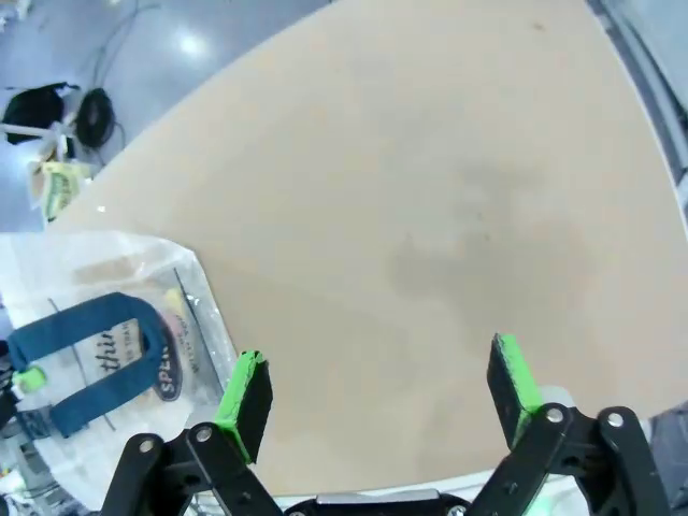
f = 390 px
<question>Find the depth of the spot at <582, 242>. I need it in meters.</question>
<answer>0.335 meters.</answer>
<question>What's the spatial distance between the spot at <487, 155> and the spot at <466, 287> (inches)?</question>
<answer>5.3 inches.</answer>
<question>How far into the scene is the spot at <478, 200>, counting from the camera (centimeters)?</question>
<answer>36.8 centimeters.</answer>
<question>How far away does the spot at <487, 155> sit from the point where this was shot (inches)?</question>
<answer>14.1 inches.</answer>
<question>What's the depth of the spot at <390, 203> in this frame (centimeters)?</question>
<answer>39.8 centimeters.</answer>
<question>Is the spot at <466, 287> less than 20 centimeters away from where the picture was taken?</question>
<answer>No.</answer>
